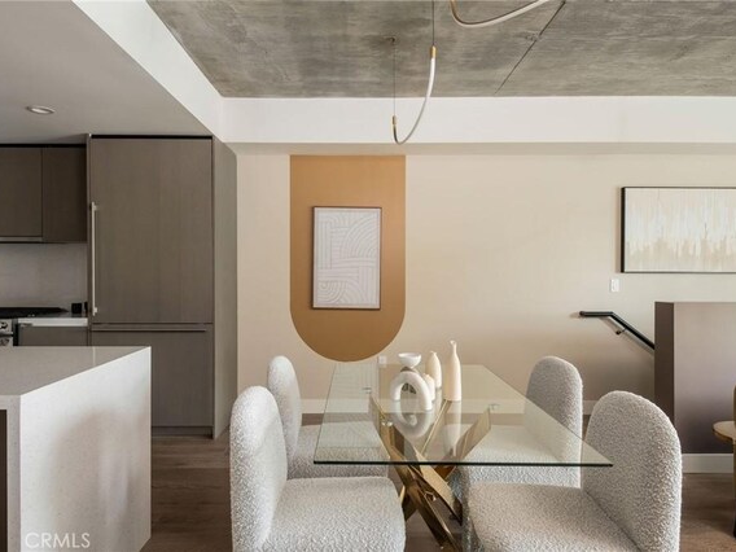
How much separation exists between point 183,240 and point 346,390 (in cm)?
189

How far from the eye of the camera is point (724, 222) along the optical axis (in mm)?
4148

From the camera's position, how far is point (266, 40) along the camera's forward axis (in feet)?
9.12

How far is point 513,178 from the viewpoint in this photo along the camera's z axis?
4.18 metres

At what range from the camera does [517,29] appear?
265 cm

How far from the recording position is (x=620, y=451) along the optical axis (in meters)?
1.47

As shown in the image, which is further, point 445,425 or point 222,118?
point 222,118

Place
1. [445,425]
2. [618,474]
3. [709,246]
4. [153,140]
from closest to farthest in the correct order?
[618,474] → [445,425] → [153,140] → [709,246]

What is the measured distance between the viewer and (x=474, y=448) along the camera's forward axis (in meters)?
1.60

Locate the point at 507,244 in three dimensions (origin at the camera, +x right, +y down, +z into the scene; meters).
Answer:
(1.20, -0.27, 4.21)

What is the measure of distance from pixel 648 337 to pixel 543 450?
3.21 m

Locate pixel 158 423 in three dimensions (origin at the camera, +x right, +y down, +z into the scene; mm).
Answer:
(-1530, 1074, 3526)

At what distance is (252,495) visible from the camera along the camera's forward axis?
1321 millimetres

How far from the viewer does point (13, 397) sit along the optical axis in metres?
1.31

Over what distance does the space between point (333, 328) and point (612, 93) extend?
2838mm

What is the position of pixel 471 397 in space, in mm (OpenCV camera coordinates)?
(451, 533, 2148)

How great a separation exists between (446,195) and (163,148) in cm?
227

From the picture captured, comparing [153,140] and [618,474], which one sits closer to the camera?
[618,474]

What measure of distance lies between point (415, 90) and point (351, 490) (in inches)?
113

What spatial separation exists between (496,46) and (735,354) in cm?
239

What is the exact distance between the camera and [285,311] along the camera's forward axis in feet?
13.7

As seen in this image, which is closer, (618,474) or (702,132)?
(618,474)

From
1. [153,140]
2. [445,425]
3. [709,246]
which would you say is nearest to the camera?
[445,425]
